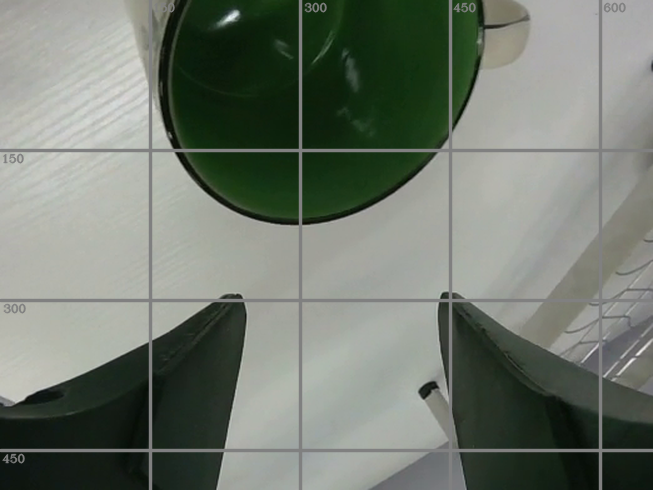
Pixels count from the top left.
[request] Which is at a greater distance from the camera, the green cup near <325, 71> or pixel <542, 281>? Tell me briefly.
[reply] I think pixel <542, 281>.
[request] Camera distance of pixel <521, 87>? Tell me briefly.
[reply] I'd estimate 313 millimeters.
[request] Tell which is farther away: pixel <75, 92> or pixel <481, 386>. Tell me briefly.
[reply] Pixel <75, 92>.
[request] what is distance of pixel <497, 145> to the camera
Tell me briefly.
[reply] Close to 338 millimeters.
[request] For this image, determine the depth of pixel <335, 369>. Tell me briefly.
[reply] Depth: 441 millimeters.
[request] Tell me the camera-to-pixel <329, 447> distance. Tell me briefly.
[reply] Roughly 536 millimeters from the viewpoint.
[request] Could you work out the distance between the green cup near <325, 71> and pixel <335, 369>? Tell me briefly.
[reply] Looks like 284 millimeters.
